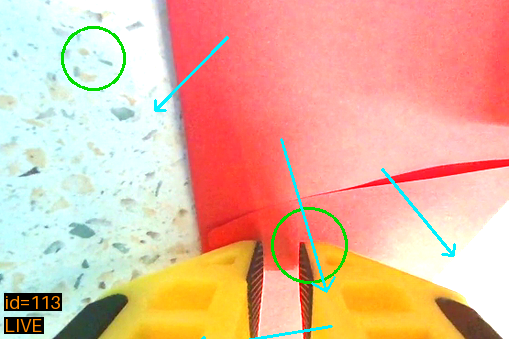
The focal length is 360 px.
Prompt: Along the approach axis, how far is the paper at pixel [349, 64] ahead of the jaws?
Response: ~0.9 inches.

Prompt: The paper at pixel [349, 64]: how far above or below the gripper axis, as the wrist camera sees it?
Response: 1.8 inches up.

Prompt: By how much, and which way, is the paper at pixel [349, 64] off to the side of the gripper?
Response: 0.7 inches right.

